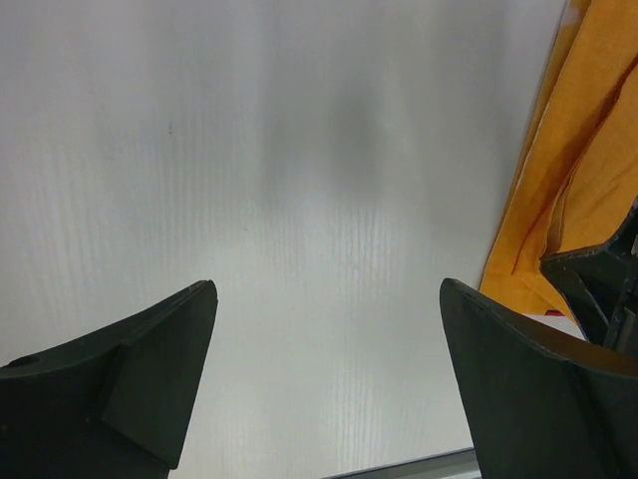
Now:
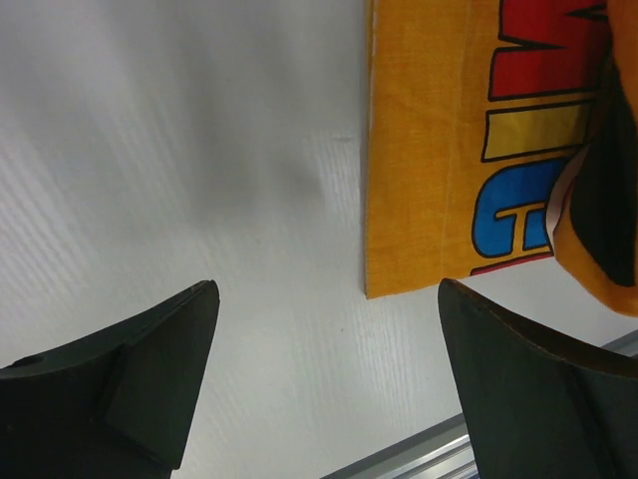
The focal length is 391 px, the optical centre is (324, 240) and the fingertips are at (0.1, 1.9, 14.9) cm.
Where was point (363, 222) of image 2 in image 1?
[490, 249]
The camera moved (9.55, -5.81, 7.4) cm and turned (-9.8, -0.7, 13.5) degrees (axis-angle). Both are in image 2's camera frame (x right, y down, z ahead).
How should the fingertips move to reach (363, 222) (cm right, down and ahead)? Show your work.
Match in image 1: (490, 249)
Lens distortion: small
Without the rotation = (490, 249) rotated by (9.8, 0.7, -13.5) degrees = (488, 141)
Disparity in x = 488 - 363 = 125 px
Pixels from centre = 488 - 324 = 164 px
Depth = (focal length × move right - pixels from centre × move ahead) / disparity = (391 × 9.55 - 164 × 7.4) / 125 = (3734.05 - 1213.6) / 125 = 2520.45 / 125 = 20.2 cm
Right of the camera = (x - centre x) × depth / focal length = (363 - 324) × 20.2 / 391 = 2.0 cm
Down from the camera = (y - centre y) × depth / focal length = (222 - 240) × 20.2 / 391 = -0.9 cm
From the fingertips = (right, down, depth) - fingertips = (2.0, -0.9, 20.2) - (0.1, 1.9, 14.9) = (1.9, -2.8, 5.3) cm
Between the fingers? no
